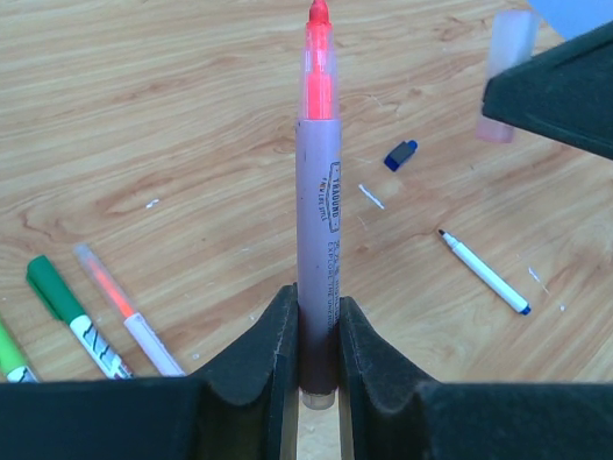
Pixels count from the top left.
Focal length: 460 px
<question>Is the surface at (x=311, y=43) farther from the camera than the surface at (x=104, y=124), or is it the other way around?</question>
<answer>the surface at (x=104, y=124)</answer>
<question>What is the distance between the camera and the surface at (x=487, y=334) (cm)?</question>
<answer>about 31.2 centimeters</answer>
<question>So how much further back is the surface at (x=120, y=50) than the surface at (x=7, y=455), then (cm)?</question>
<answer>about 31.9 centimeters</answer>
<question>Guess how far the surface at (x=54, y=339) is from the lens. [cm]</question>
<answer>about 24.1 centimeters</answer>
